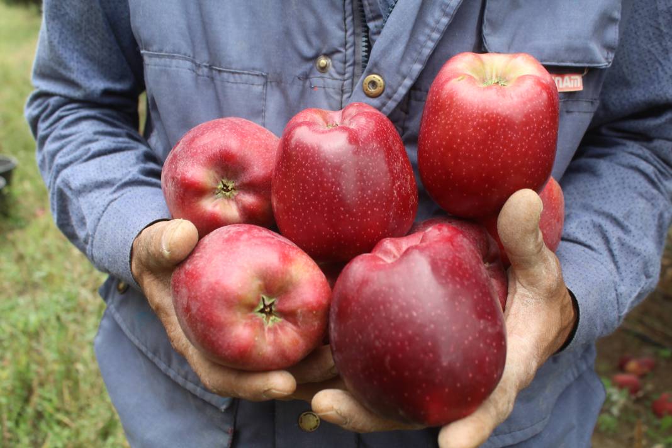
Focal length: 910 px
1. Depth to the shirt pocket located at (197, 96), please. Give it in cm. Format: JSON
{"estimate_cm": 64.7}
